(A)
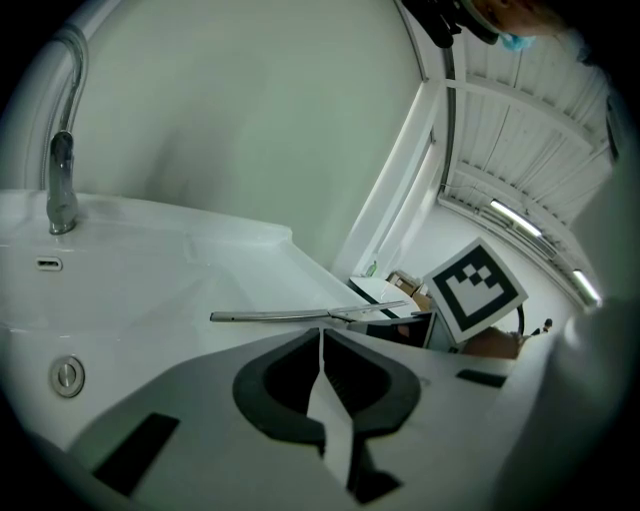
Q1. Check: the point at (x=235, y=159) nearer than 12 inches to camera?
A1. no

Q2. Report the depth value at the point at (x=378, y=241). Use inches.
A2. 49.8

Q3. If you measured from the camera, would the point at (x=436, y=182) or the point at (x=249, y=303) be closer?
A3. point at (x=249, y=303)

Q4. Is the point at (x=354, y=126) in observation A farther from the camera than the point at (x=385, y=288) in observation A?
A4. no

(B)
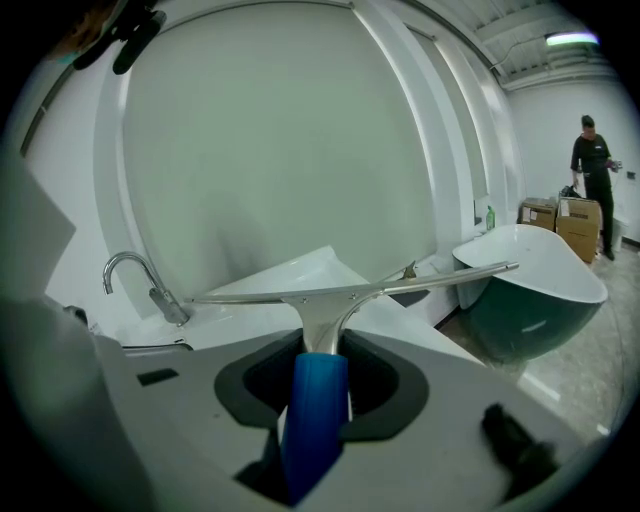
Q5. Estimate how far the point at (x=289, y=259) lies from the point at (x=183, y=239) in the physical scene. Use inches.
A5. 18.5

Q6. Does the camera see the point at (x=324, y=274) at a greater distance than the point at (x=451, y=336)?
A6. no

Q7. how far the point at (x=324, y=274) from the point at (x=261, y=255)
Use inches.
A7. 12.8

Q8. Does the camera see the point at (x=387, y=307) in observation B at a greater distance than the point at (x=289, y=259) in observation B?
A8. no

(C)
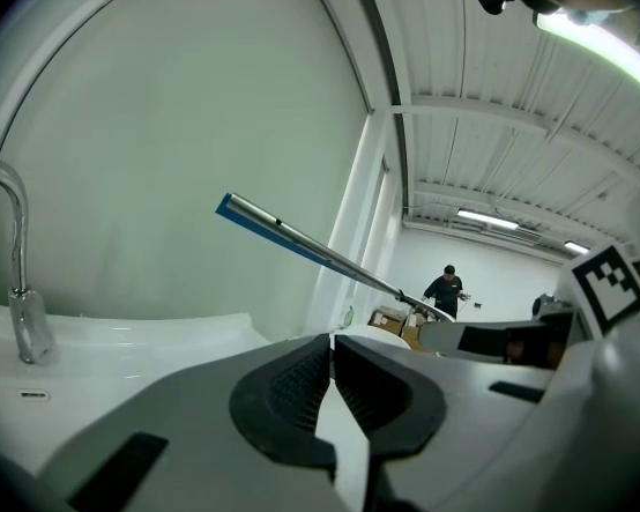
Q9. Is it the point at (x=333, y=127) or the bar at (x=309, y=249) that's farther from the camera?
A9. point at (x=333, y=127)

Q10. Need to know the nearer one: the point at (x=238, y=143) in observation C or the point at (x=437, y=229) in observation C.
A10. point at (x=238, y=143) in observation C

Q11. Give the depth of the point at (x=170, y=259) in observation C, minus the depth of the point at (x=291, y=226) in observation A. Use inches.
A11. -11.6

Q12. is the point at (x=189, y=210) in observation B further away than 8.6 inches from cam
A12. yes

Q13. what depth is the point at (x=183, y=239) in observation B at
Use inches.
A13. 19.7

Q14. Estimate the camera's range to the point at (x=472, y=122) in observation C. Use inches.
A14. 48.3

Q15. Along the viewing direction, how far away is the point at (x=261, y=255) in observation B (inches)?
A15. 24.2

